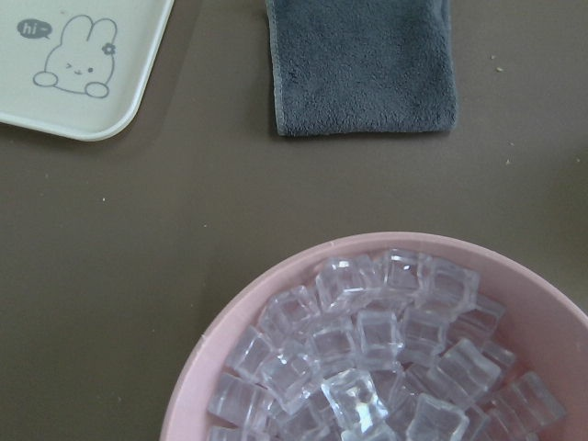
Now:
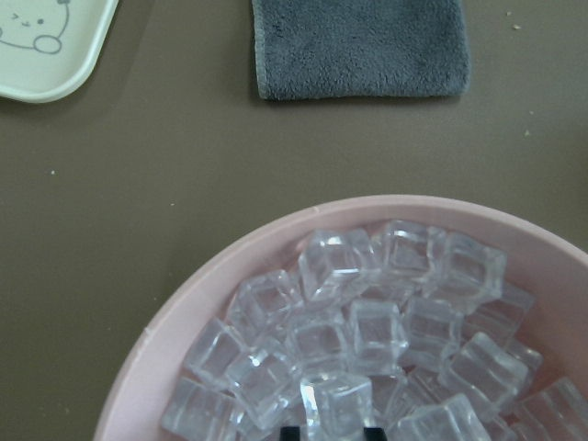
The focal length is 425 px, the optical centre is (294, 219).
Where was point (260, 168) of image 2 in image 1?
[279, 195]
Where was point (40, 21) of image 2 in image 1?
[90, 70]
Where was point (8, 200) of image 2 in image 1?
[66, 225]
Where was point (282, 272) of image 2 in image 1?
[302, 287]
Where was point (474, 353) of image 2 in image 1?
[457, 356]
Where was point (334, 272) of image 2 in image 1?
[345, 291]
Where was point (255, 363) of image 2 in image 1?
[283, 362]
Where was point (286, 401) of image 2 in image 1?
[308, 392]
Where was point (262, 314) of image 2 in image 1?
[288, 323]
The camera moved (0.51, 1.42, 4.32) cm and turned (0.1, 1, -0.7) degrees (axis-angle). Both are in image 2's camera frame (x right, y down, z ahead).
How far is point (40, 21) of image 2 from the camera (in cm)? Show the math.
Match in image 1: (90, 70)
Lens distortion: small
With the camera's turn undone = (90, 70) rotated by (-0.1, -1, 0.7) degrees = (83, 67)
Disparity in y = 67 - 21 = 46 px
Pixels from centre = 67 - 219 = -152 px
Depth = (focal length * move down - pixels from centre * move ahead) / disparity = (425 * 1.42 - (-152) * 4.32) / 46 = (603.5 - (-656.64)) / 46 = 1260.14 / 46 = 27.4 cm
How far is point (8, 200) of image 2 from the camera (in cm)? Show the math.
Match in image 1: (66, 225)
Lens distortion: small
With the camera's turn undone = (66, 225) rotated by (-0.1, -1, 0.7) degrees = (56, 223)
Disparity in x = 56 - 8 = 48 px
Pixels from centre = 56 - 294 = -238 px
Depth = (focal length * move right - pixels from centre * move ahead) / disparity = (425 * 0.51 - (-238) * 4.32) / 48 = (216.75 - (-1028.16)) / 48 = 1244.91 / 48 = 25.9 cm
